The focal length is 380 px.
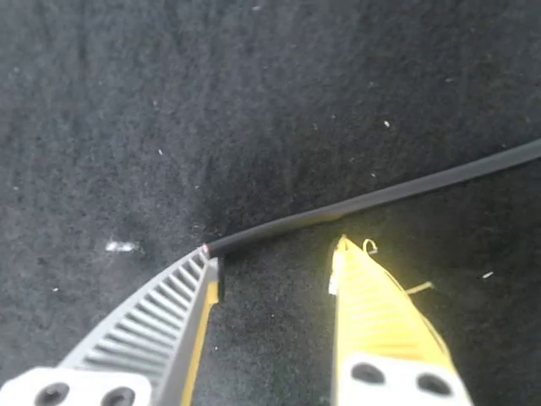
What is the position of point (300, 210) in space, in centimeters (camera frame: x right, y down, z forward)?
(1.2, 0.4, 11.9)

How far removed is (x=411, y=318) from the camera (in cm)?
8.7

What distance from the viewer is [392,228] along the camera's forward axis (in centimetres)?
12.1

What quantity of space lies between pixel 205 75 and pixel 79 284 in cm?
8.0

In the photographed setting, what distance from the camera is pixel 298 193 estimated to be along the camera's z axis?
118 millimetres

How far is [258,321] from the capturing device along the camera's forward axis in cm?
13.1

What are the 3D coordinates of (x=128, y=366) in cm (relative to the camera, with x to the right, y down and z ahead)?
(-2.6, 3.3, 7.6)

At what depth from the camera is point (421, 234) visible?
0.397 ft

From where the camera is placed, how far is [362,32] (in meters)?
0.105

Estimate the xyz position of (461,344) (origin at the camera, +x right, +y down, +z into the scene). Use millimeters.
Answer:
(68, 50, 130)

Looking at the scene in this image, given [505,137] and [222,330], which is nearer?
[505,137]

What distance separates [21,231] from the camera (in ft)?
0.406

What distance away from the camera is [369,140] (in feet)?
0.371

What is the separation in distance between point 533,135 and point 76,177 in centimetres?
13.6

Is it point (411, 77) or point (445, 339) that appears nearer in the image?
point (411, 77)

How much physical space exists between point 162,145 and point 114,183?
20mm

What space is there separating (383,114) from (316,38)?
2.9 centimetres

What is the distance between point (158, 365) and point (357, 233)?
7.1cm

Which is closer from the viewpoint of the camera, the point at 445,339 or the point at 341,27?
the point at 341,27

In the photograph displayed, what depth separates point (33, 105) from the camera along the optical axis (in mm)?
112

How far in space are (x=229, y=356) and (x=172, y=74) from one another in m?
0.095
